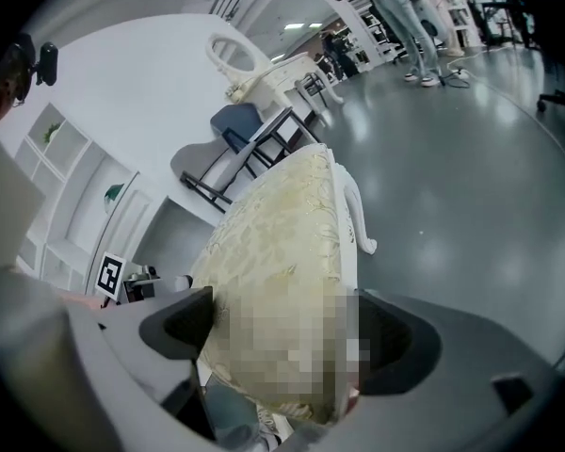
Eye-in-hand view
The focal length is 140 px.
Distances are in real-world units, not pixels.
range point [351, 99] to point [264, 113]: 117.4 centimeters
camera depth of point [387, 196]: 53.0 centimeters
point [264, 113] camera range: 109.7 centimeters
point [318, 135] depth: 127.0 centimeters
which nearer point [270, 111] vs point [169, 246]: Point [169, 246]
depth of point [180, 186]: 91.5 centimeters
